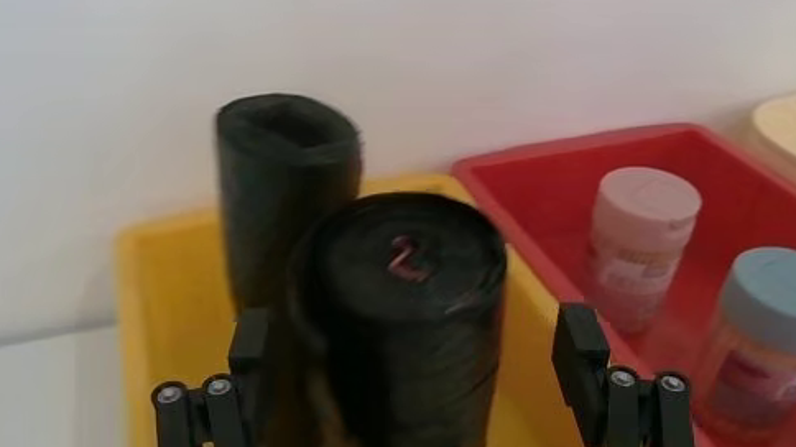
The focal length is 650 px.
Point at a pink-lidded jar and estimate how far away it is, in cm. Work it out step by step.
Pixel: (647, 207)
Opposite edges: (591, 235), (678, 262)
Apparent size = √((678 - 591)² + (262 - 235)²) = 91 px
Physical size ≈ 4.7 cm
Distance = focal length × physical size / apparent size = 650 × 4.7 / 91 = 33.6 cm
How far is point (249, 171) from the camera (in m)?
0.182
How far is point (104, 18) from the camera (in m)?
0.257
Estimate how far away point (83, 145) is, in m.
0.280
